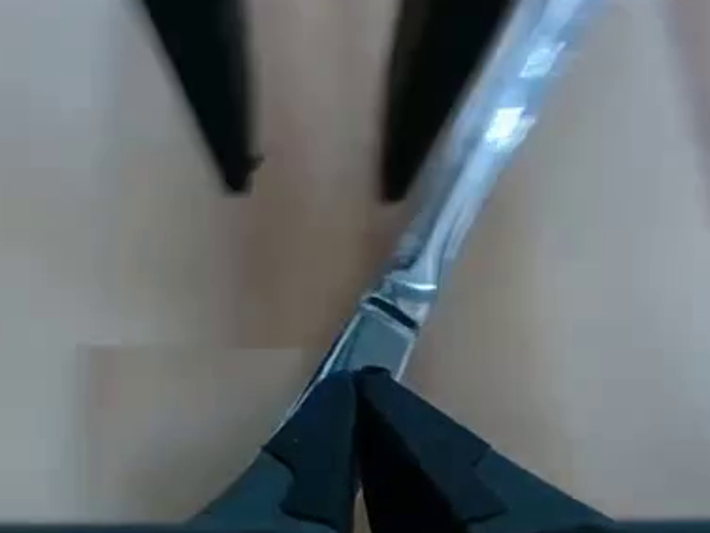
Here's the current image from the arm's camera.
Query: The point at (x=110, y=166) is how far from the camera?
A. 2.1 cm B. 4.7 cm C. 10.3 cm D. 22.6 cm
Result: C
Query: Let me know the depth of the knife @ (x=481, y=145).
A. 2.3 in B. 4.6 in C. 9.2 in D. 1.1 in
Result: B
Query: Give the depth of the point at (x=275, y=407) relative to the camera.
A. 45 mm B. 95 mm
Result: B
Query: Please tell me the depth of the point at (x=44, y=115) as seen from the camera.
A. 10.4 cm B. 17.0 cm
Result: A
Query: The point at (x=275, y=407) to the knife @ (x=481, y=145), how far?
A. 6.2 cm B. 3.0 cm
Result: A
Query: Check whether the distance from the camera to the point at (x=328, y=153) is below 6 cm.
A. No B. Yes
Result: A
